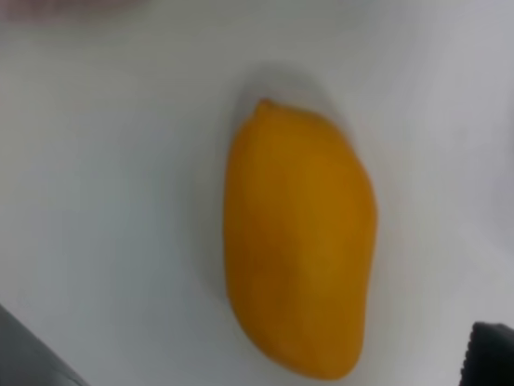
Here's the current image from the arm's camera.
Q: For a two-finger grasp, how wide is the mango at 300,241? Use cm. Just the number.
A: 6.9
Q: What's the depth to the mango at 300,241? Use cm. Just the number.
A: 23.1
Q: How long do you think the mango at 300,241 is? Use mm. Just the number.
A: 126
